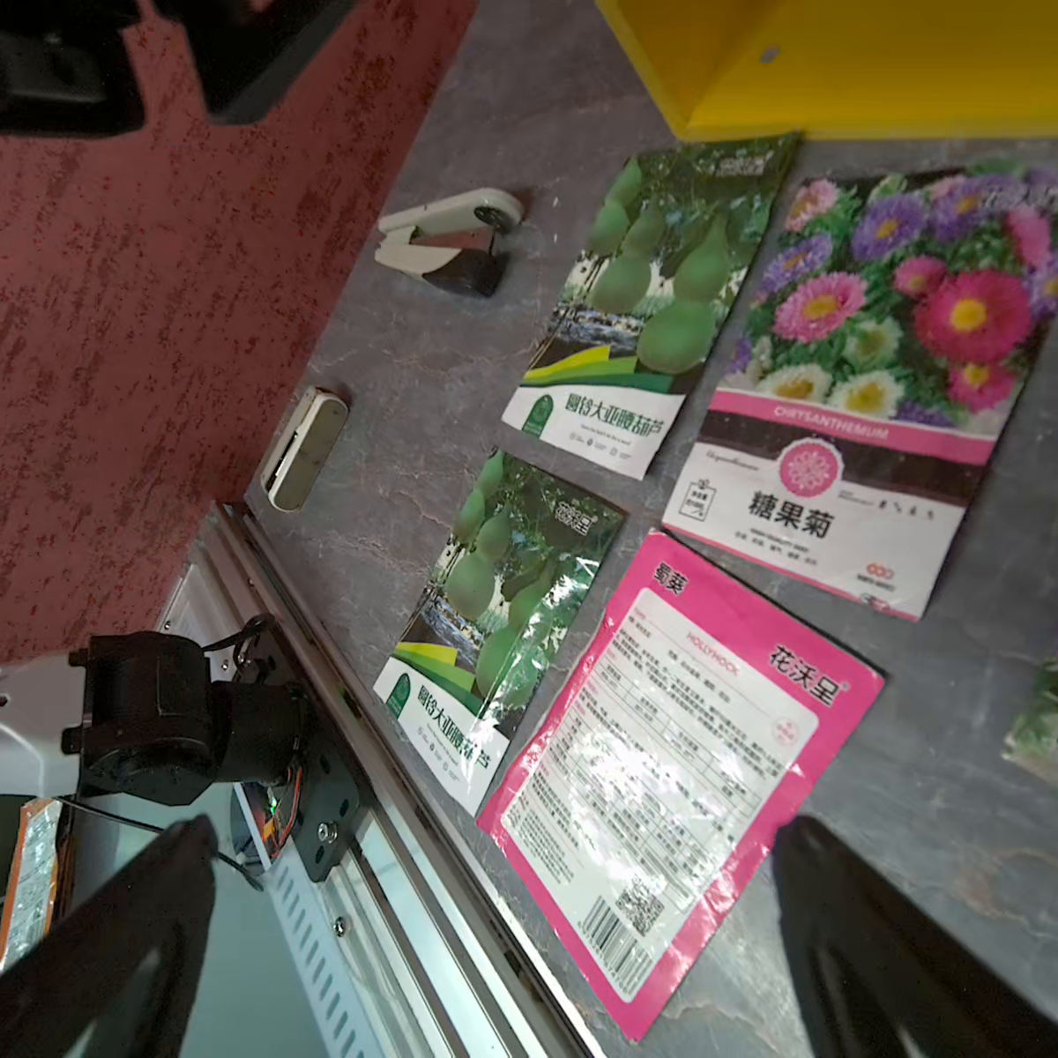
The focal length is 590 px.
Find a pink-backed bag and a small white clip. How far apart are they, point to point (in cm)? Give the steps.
Pink-backed bag: pixel (674, 761), depth ~ 26.2 cm
Small white clip: pixel (446, 234), depth ~ 45.1 cm
Difference in the image plane ~ 32.2 cm
Depth difference = 45.1 - 26.2 = 18.9 cm
Distance = sqrt(difference in the image plane**2 + depth difference**2) = sqrt(32.2**2 + 18.9**2) = 37.3 cm
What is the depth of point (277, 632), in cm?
50.0
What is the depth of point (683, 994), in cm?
23.8
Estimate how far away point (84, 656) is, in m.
0.347
